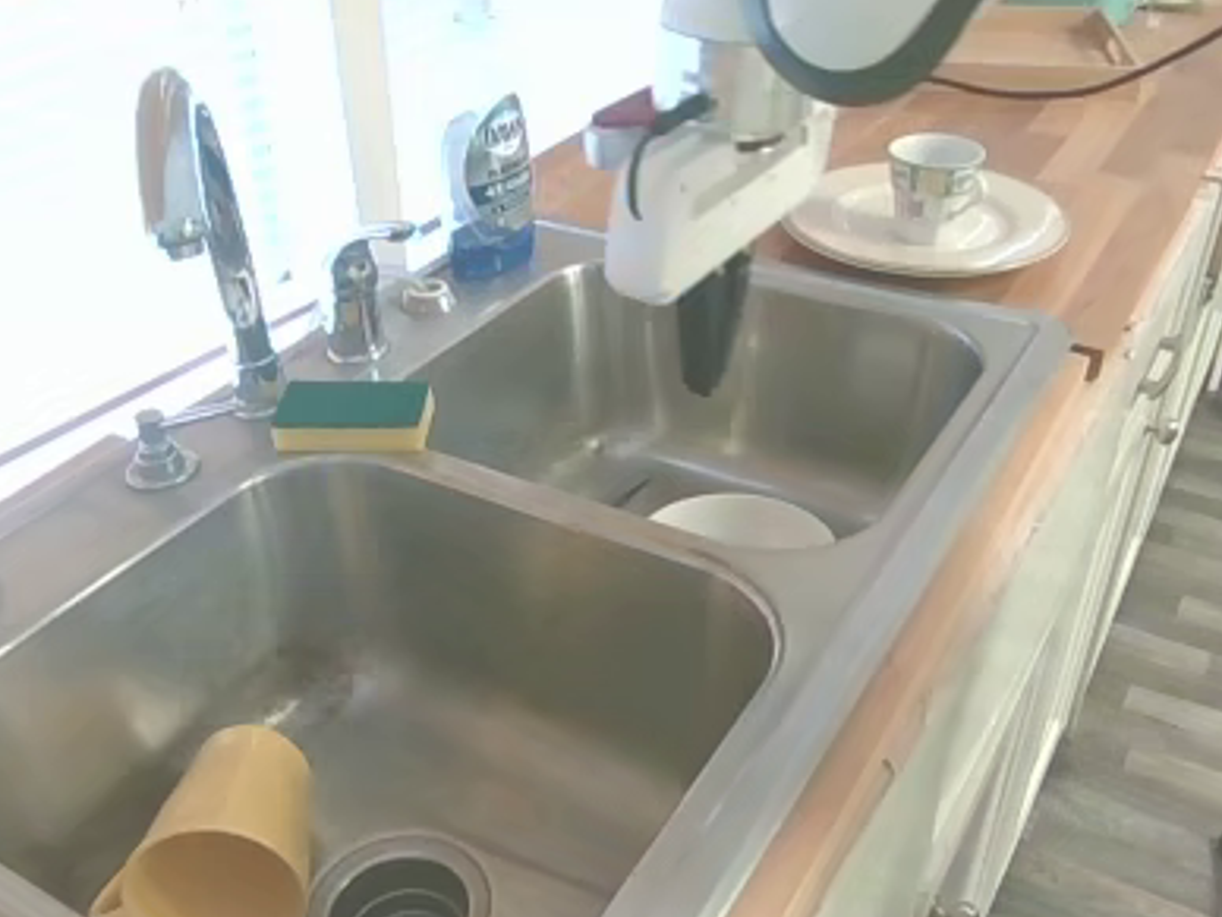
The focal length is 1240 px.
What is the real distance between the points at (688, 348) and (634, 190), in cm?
15.4
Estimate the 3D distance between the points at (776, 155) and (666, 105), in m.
0.088
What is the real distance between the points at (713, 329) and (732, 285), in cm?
3.1
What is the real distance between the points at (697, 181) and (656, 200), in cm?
3.0
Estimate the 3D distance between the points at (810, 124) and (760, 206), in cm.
6.6
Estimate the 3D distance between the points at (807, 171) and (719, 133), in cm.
12.4
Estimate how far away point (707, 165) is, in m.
0.642
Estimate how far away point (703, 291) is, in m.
0.719
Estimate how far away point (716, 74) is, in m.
0.633
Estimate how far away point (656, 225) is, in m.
0.630
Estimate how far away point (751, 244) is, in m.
0.742
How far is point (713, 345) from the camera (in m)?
0.746
